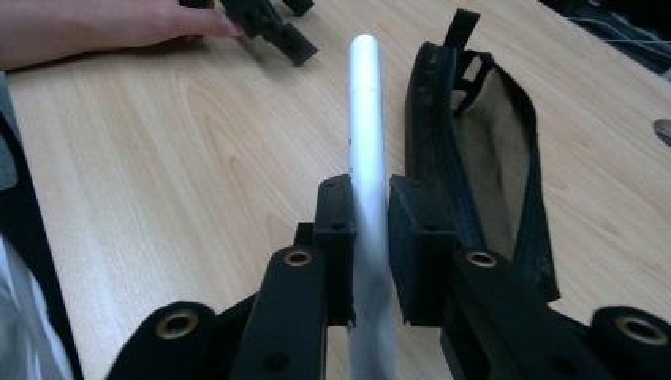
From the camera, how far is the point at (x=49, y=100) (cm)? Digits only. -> 27.7
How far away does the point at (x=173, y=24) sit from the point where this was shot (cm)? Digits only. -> 28.7
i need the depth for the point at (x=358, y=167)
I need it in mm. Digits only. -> 113
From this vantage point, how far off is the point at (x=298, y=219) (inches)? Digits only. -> 9.5
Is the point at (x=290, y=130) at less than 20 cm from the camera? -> no
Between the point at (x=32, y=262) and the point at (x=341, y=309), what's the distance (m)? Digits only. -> 0.263
